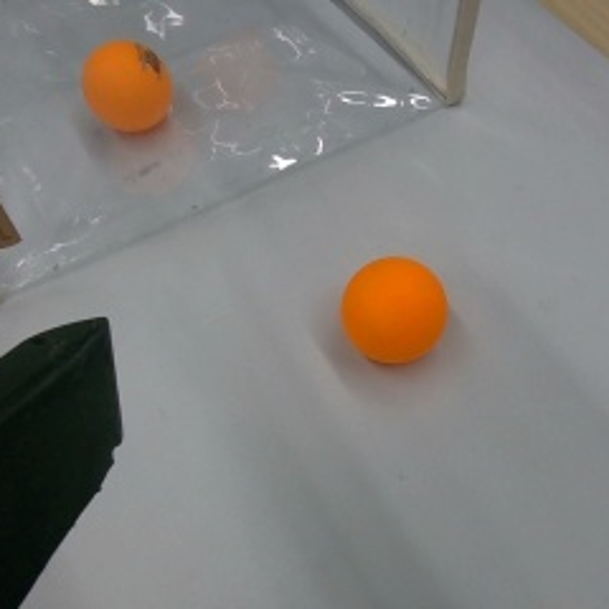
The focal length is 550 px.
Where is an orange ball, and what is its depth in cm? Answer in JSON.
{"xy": [394, 308], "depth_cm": 19.2}
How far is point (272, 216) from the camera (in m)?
0.250
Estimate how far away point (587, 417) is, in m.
0.209
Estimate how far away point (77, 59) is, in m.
0.297
